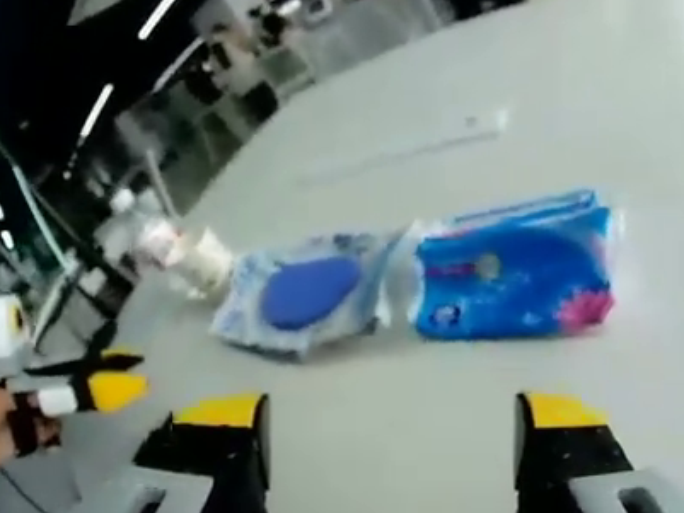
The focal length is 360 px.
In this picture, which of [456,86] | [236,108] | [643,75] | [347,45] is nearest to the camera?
[643,75]

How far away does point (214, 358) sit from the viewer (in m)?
0.353

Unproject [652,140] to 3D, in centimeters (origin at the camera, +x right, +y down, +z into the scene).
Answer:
(25.2, -9.3, 20.3)

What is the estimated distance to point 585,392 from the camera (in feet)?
0.470

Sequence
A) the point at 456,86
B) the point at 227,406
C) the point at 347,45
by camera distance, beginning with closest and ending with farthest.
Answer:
the point at 227,406, the point at 456,86, the point at 347,45

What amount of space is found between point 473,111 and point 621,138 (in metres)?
0.197

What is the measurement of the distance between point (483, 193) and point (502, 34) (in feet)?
1.532

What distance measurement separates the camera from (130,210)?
0.384m

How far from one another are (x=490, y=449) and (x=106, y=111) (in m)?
5.103

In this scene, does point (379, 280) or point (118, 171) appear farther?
point (118, 171)

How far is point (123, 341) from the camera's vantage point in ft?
1.805

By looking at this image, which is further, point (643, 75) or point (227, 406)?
point (643, 75)

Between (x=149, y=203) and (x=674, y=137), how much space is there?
7.523 ft

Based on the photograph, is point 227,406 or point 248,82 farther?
point 248,82

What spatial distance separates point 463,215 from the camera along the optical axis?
0.935ft

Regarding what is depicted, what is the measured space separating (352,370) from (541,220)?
0.162m

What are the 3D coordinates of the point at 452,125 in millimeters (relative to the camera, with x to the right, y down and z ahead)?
(129, -156, 393)

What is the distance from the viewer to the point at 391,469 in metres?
0.180

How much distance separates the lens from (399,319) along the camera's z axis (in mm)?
253

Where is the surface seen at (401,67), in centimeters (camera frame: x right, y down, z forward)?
(12.0, -40.3, 68.6)

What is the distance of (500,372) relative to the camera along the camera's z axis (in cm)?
18.2

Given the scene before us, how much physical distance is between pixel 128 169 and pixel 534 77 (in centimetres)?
494.2

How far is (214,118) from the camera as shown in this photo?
4134 millimetres
